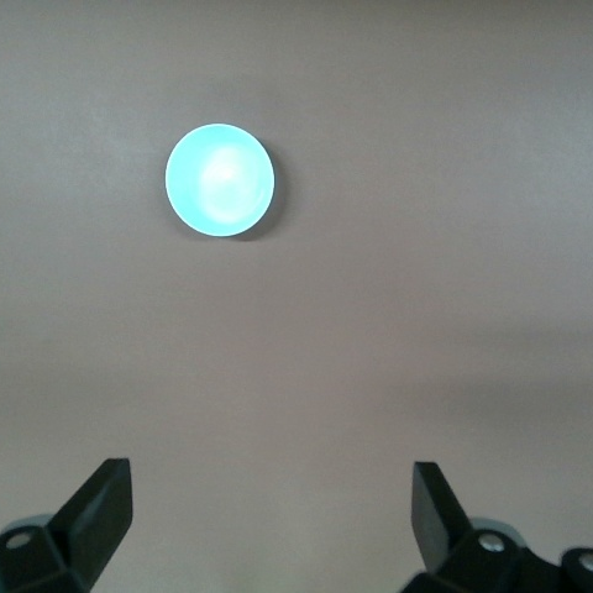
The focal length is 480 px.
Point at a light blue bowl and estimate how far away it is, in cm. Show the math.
Pixel: (219, 172)
Edges: (219, 124), (219, 236)
Apparent size = 236 - 124 = 112 px
Real size ≈ 12.2 cm
Distance from the camera = focal length × real size / apparent size = 480 × 12.2 / 112 = 52.3 cm
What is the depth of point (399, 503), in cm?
62.1
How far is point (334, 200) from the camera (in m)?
0.560
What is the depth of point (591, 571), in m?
0.093
